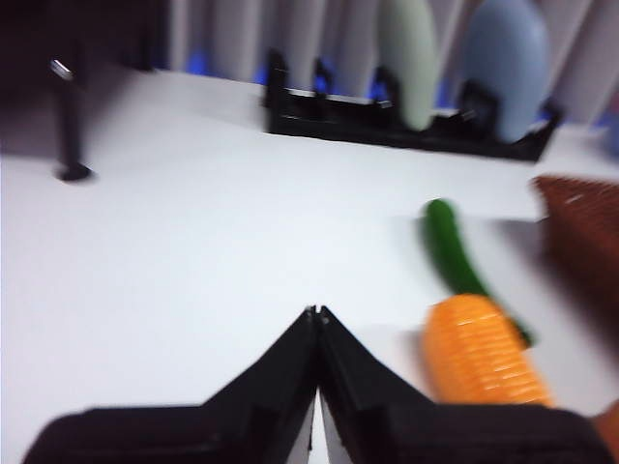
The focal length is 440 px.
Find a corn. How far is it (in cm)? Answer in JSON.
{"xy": [484, 352], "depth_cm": 23.2}
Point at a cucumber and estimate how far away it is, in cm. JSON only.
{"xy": [455, 257], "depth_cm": 35.4}
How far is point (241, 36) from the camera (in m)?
0.70
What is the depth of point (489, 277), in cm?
37.1
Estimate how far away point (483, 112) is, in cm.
63.7
